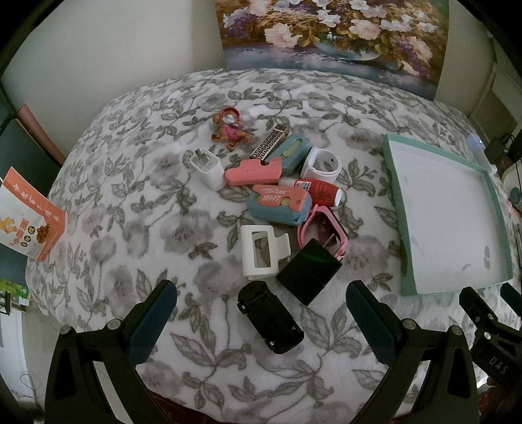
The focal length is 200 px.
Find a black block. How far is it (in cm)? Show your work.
Pixel: (308, 276)
Edge pixels: (290, 292), (328, 251)
Apparent span = √((328 − 290)² + (292 − 251)²) = 56 px
Physical span ≈ 5.3 cm
Distance from the camera = focal length × physical span / apparent span = 200 × 5.3 / 56 = 18.9 cm
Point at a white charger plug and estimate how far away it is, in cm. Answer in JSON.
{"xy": [207, 168], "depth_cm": 22.0}
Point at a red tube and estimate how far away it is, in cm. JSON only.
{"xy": [318, 189], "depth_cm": 21.5}
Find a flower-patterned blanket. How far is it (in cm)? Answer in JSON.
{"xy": [137, 209], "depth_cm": 25.4}
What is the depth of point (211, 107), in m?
0.33
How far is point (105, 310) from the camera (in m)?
0.20
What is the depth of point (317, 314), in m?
0.18
